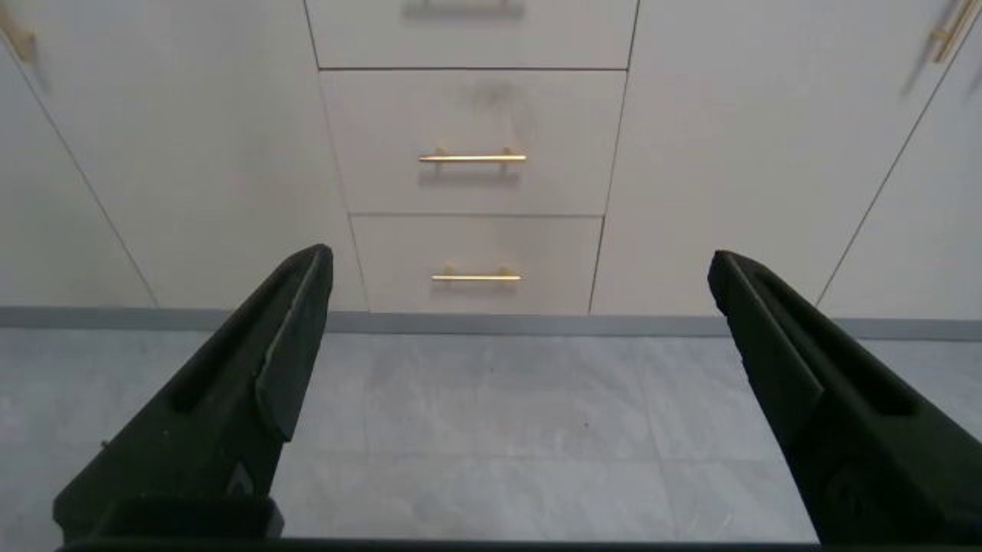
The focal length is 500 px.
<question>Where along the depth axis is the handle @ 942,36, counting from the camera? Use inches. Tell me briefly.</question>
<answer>It's 23.1 in away.</answer>
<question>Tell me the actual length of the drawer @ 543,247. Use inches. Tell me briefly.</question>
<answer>My estimate is 15.2 in.</answer>
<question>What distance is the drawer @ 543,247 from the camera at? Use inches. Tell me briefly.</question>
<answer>The depth is 31.4 in.</answer>
